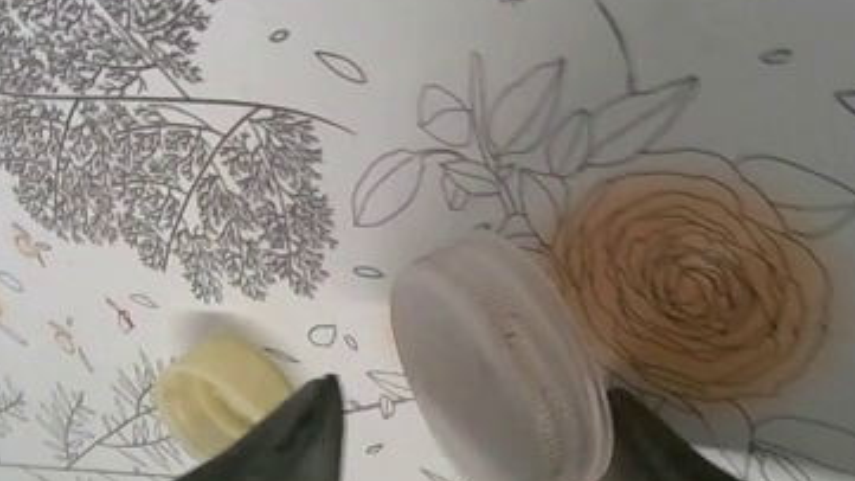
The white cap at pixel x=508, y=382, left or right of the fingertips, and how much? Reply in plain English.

Roughly 0.6cm to the right.

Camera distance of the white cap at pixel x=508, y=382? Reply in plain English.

It's about 12.6cm away.

